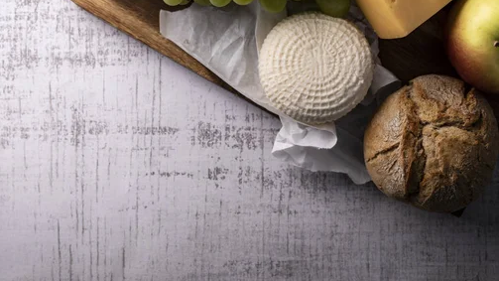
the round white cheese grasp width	0.075 meters
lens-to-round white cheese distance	0.591 meters
